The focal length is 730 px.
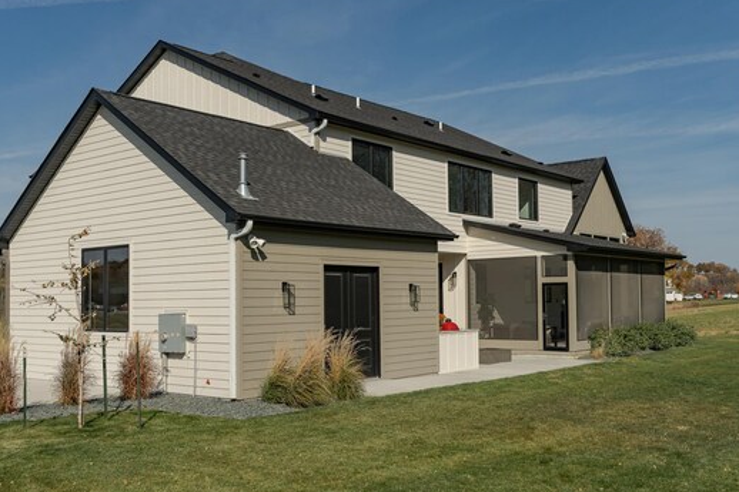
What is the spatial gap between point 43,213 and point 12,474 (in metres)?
10.0

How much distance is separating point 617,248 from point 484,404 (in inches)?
503

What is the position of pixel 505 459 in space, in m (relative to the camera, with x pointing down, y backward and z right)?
(2.24, -7.58, 1.43)

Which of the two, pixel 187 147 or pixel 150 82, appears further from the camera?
pixel 150 82

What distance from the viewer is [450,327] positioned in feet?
58.8

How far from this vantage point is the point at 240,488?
21.5ft

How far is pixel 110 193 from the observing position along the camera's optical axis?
14.4 metres

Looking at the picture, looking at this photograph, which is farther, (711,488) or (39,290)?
(39,290)

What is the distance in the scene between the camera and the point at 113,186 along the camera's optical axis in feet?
47.0

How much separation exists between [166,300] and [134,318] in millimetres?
1045

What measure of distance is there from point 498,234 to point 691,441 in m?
13.1

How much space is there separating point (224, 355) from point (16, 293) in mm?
7611

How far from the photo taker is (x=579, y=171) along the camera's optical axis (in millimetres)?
29509

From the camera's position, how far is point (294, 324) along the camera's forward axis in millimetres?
12898

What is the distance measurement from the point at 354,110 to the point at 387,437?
44.4 ft

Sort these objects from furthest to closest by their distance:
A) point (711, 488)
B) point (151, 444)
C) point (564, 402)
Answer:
point (564, 402) → point (151, 444) → point (711, 488)

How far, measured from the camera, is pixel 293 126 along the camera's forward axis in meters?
17.6

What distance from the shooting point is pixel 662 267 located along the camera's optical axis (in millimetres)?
26704

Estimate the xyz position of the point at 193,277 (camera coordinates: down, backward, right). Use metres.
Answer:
(0.55, -12.65, -3.07)

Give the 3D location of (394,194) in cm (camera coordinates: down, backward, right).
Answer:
(-121, -1731, 59)

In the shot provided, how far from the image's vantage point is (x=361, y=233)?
46.8ft

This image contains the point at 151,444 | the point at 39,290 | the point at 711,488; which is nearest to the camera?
the point at 711,488

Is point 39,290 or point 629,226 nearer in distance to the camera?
point 39,290
